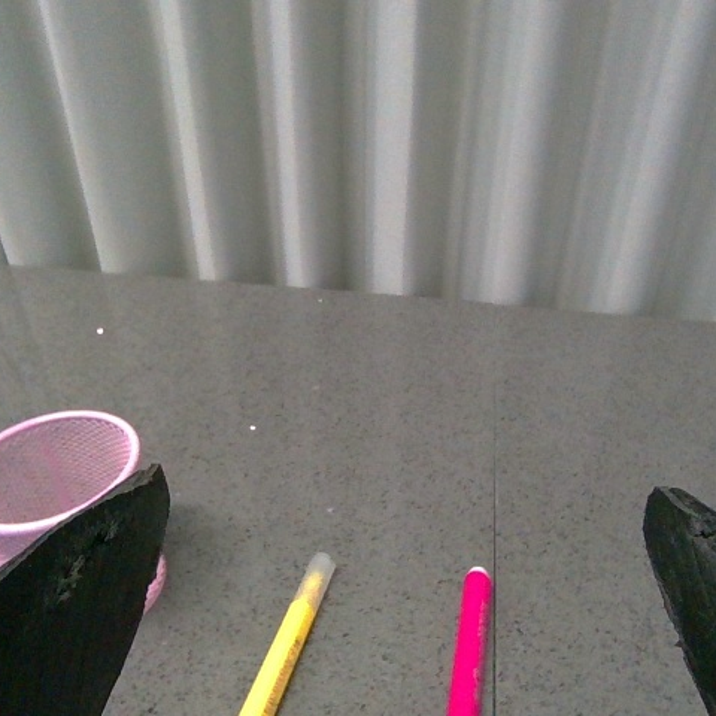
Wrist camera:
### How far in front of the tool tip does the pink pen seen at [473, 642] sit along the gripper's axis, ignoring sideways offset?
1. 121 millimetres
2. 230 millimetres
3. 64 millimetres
1

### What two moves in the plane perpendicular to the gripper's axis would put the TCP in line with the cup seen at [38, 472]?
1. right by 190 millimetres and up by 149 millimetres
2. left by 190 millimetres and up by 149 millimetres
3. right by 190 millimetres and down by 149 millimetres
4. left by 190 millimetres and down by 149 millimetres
4

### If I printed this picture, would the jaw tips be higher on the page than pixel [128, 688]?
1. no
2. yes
2

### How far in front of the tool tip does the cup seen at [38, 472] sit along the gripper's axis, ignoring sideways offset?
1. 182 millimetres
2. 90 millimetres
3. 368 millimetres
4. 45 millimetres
1

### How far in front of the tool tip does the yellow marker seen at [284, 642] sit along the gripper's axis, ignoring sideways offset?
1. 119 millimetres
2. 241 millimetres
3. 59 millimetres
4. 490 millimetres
1

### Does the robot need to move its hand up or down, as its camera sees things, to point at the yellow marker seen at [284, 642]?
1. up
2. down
2

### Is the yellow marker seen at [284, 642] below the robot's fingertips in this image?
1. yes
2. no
1

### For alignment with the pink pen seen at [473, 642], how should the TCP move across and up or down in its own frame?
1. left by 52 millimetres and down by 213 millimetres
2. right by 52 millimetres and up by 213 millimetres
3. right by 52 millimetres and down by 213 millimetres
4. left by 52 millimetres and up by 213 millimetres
3

